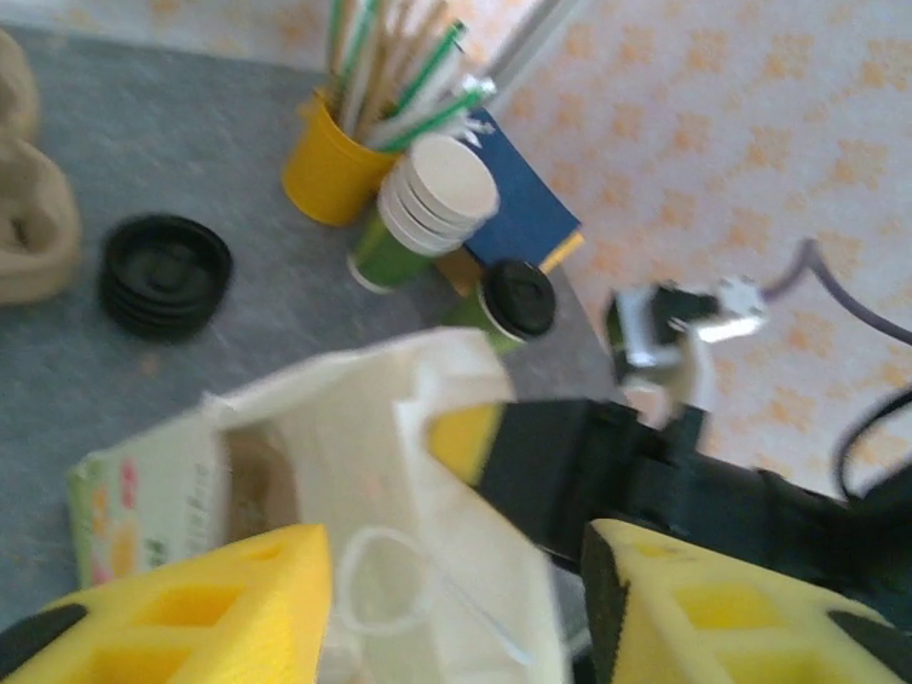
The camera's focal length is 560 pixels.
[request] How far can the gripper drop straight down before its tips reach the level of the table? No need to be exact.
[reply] The tips are 0.38 m up.
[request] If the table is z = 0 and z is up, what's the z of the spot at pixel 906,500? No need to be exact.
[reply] It's 0.40 m up.
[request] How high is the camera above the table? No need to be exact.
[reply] The camera is at 0.46 m.
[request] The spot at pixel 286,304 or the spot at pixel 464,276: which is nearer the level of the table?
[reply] It's the spot at pixel 286,304.
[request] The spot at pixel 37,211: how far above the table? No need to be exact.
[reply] It's 0.07 m up.
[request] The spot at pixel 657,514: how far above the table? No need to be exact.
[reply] Its height is 0.34 m.
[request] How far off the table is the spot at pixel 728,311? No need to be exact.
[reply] It's 0.36 m up.
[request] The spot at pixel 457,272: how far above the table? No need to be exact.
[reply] It's 0.02 m up.
